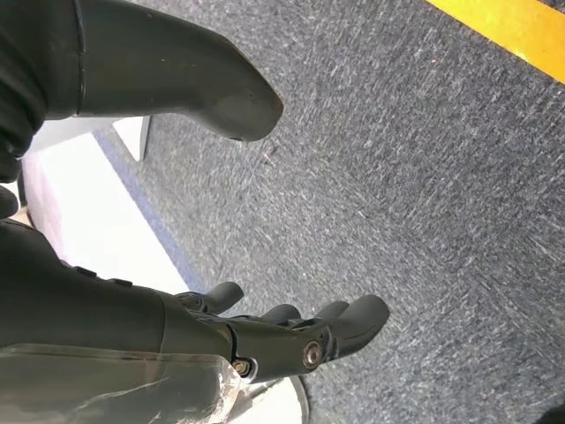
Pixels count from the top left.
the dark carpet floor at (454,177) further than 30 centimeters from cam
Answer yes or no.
Yes.
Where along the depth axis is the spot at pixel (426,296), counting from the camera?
Roughly 65.5 centimeters from the viewpoint.
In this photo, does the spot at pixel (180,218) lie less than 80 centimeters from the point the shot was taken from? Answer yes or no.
No.
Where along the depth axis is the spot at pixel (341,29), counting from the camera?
It's 66.6 centimeters away.
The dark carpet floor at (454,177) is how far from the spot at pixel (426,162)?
Looks like 4.8 centimeters.
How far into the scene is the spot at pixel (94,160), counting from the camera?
Approximately 169.8 centimeters.
